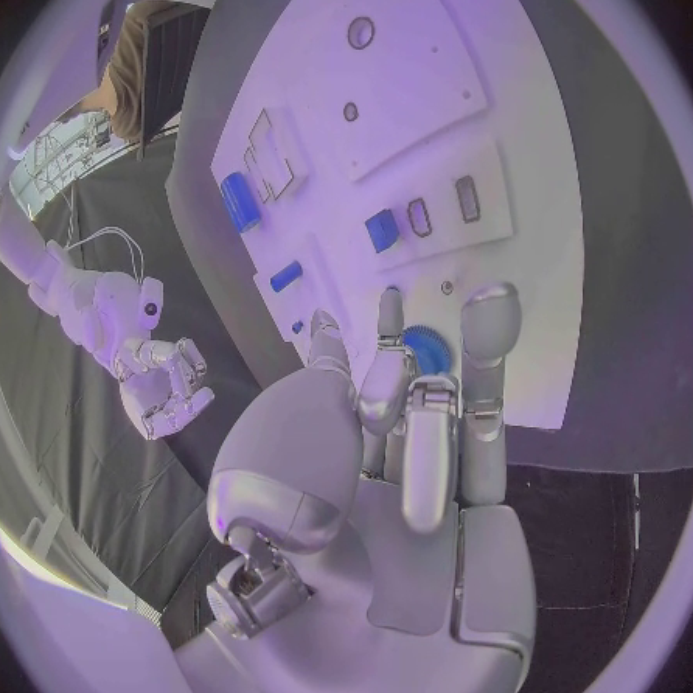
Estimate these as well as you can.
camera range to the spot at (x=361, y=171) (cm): 14.8
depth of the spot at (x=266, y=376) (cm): 56.6
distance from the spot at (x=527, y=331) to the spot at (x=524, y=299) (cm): 2.3
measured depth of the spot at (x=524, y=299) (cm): 12.4
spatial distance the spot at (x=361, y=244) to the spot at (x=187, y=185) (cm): 44.8
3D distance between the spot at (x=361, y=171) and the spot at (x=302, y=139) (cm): 7.1
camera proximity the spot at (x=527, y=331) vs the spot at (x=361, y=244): spot at (x=527, y=331)
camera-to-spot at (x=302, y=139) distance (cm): 16.2
